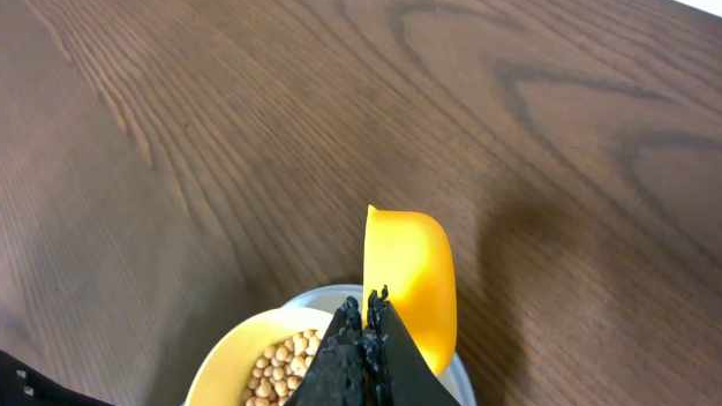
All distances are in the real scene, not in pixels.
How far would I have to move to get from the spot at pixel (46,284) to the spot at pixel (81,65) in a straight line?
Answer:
26.2 centimetres.
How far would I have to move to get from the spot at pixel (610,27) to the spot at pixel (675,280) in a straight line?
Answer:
17.7 centimetres.
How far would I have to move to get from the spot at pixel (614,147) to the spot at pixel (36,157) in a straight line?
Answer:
55.9 centimetres.
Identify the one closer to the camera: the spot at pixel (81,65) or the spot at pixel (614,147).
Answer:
The spot at pixel (614,147).
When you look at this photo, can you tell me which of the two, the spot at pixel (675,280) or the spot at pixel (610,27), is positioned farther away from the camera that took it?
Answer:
The spot at pixel (610,27).
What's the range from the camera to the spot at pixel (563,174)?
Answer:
24.6 centimetres.
